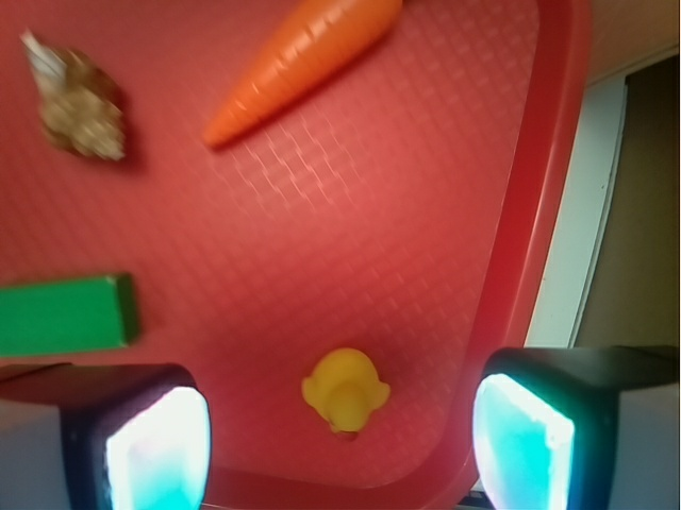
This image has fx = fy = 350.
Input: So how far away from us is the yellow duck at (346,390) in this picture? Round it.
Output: ~14 centimeters
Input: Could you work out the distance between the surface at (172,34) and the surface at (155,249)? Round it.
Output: ~9 centimeters
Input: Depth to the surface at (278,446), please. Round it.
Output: ~16 centimeters
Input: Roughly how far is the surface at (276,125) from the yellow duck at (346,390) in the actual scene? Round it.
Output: ~11 centimeters
